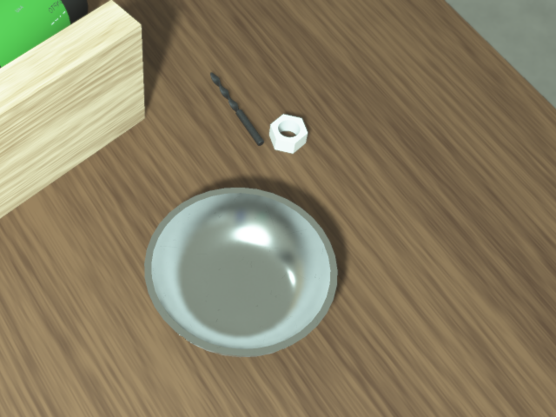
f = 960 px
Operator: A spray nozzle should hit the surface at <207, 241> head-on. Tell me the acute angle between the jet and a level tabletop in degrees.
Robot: 49
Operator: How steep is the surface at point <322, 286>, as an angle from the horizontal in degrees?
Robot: 66
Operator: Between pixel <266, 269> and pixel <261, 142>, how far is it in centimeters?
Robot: 7.2
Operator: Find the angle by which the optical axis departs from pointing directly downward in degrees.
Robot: 34
